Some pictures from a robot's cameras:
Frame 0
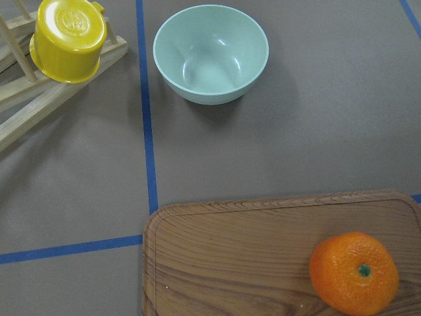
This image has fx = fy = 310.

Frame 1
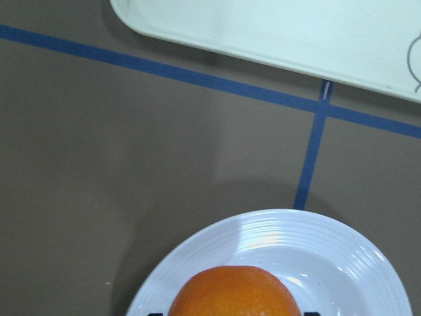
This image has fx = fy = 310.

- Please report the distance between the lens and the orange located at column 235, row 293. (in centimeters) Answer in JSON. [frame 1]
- {"estimate_cm": 14.8}
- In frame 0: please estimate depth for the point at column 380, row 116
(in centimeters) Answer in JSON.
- {"estimate_cm": 38.5}
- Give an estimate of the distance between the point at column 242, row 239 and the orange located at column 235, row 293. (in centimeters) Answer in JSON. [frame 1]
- {"estimate_cm": 7.1}
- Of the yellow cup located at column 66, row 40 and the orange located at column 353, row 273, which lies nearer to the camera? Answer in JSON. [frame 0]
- {"estimate": "orange"}
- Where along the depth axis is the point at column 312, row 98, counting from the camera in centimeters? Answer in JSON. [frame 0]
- {"estimate_cm": 39.5}
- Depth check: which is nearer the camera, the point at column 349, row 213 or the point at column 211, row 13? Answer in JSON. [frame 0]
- {"estimate": "point at column 349, row 213"}
